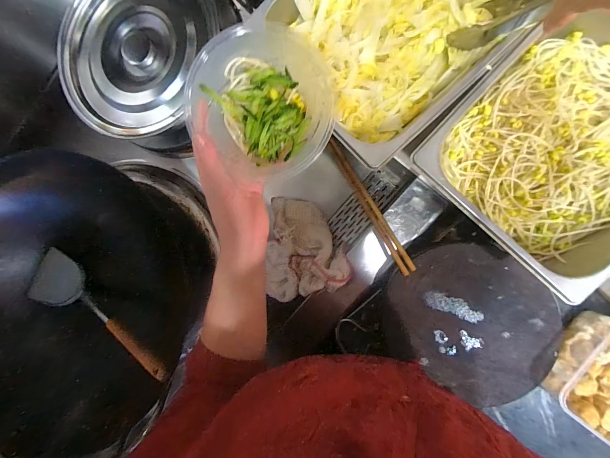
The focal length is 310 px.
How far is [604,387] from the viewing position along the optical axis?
0.47m

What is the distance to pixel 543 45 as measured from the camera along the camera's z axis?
0.46m

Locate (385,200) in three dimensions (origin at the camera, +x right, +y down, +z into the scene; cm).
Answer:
(14.5, -5.3, 56.2)

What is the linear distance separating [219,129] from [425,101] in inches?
11.62

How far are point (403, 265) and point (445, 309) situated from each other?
99 millimetres

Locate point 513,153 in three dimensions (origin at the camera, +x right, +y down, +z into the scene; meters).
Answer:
(0.297, -0.108, 0.446)

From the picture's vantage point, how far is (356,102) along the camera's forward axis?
1.486ft

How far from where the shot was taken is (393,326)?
1.691 feet

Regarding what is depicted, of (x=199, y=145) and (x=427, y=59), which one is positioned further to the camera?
(x=427, y=59)

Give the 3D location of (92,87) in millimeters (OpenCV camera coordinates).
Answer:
(-360, -239, 502)

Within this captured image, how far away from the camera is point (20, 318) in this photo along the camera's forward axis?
48.9 cm

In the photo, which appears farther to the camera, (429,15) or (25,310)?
(25,310)

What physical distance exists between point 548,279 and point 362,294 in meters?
0.25

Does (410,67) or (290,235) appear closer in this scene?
(410,67)

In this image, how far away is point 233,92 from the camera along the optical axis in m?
0.33

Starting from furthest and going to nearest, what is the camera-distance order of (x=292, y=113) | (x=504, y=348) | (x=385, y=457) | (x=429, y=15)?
(x=504, y=348), (x=429, y=15), (x=292, y=113), (x=385, y=457)

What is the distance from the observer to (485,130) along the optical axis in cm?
45.2

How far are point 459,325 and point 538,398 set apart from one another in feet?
0.58

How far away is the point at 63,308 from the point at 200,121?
1.638 ft

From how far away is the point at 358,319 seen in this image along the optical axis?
1.761ft

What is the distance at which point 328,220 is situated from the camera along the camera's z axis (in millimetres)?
573

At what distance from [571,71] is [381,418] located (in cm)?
53.1

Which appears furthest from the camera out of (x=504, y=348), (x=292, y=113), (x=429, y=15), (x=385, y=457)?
(x=504, y=348)
